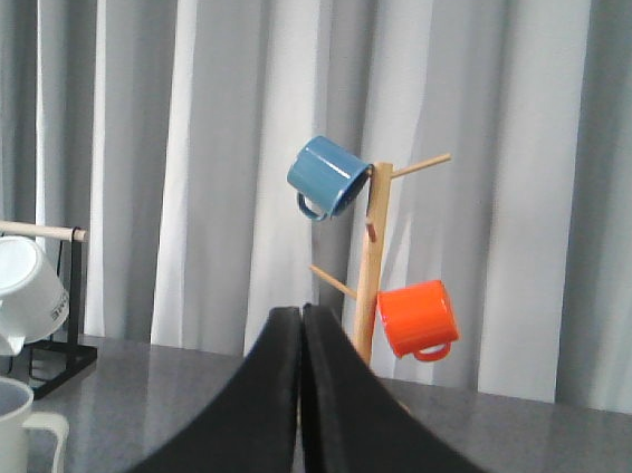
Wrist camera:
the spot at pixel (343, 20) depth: 71 centimetres
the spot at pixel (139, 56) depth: 75 centimetres
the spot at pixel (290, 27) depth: 70 centimetres
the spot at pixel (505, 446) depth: 60 centimetres
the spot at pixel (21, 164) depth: 79 centimetres
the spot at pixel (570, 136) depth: 65 centimetres
